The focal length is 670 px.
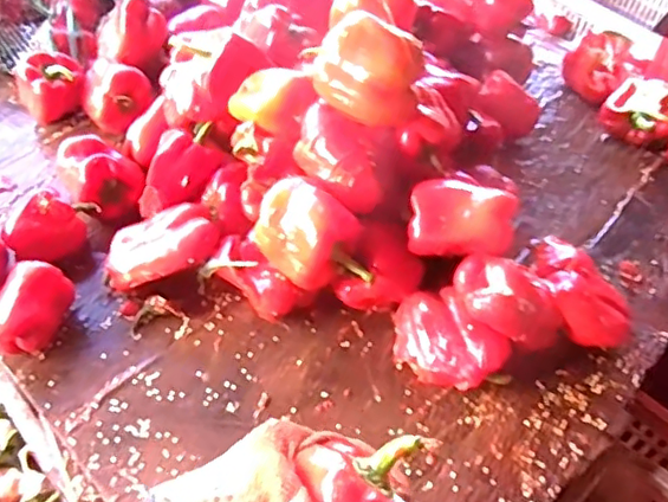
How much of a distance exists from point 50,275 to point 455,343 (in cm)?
41.6

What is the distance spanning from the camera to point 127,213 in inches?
32.01

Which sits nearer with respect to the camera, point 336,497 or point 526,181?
point 336,497

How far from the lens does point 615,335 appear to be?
0.713 m

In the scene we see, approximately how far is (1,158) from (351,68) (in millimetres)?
513

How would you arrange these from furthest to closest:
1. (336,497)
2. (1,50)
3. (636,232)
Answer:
1. (1,50)
2. (636,232)
3. (336,497)

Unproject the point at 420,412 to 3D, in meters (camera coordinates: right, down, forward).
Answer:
(0.085, 0.161, 0.678)

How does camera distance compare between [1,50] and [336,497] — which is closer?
[336,497]

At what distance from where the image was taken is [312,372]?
69.6cm

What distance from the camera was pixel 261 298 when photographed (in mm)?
672

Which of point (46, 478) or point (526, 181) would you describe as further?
point (526, 181)

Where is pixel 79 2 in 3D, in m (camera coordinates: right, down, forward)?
(-0.389, -0.378, 0.995)

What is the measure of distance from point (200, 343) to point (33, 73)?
0.433 m

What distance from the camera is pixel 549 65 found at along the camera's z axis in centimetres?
111.5

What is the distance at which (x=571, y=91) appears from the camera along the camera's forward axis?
1051mm

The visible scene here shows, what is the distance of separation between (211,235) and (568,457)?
41.7cm

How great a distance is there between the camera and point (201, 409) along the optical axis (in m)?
0.660

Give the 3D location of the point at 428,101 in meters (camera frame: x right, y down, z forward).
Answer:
(0.098, -0.156, 0.699)

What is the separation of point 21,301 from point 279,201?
0.274 metres

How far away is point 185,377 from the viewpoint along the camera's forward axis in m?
0.680

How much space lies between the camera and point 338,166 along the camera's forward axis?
0.660 m

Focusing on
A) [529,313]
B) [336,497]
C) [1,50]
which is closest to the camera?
[336,497]

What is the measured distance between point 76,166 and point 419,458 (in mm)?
500
